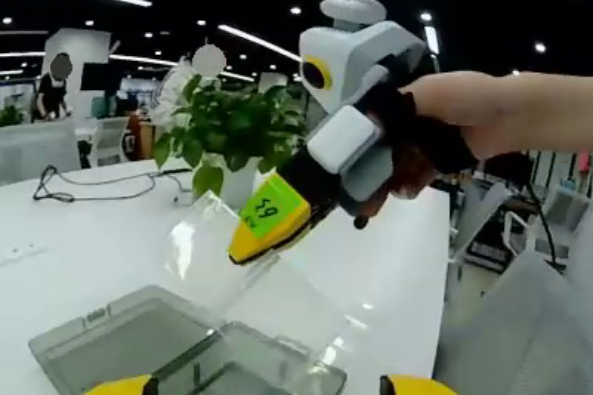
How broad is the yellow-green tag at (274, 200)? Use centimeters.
2
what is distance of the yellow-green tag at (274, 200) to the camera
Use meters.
0.15
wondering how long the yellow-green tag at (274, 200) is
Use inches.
1
